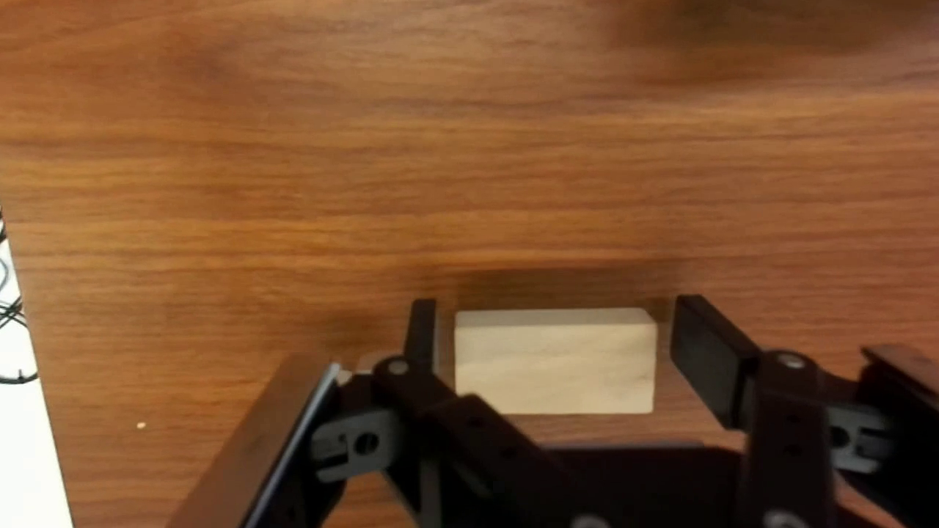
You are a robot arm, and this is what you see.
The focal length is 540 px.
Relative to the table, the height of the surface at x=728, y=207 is 0.0cm.
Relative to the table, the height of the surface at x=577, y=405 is 1.8cm.
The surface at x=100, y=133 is 0.0cm above the table.
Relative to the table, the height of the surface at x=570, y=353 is 1.7cm.
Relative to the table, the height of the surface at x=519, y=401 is 1.8cm.
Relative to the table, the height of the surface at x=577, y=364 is 1.7cm.
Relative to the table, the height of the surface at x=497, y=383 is 1.8cm.
